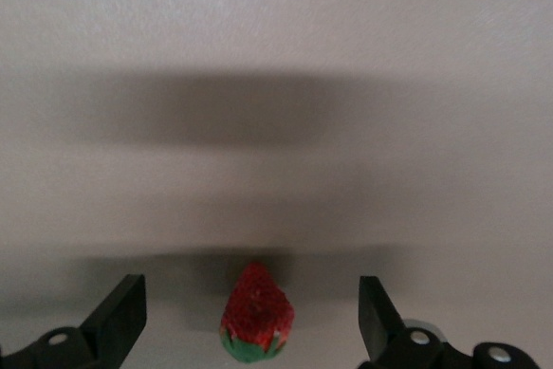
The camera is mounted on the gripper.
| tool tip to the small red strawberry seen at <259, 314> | 1.9 cm |
